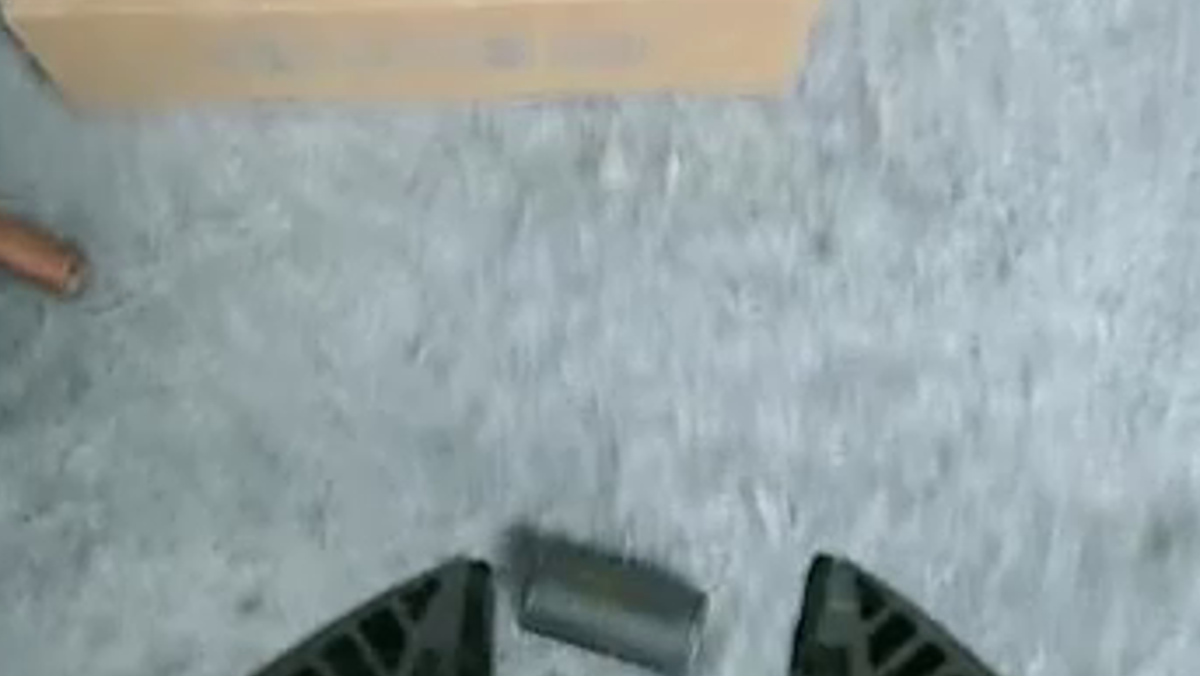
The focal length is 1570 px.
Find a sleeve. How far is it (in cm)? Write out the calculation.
Location: (606, 611)
Edges: (497, 566), (696, 632)
Apparent size = sqrt((696 - 497)^2 + (632 - 566)^2) = 210 px
Actual size: about 4.2 cm
Distance from the camera = focal length * actual size / apparent size = 1570 * 4.2 / 210 = 31.4 cm
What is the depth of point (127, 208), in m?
0.328
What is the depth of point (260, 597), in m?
0.308
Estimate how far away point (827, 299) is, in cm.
32.7
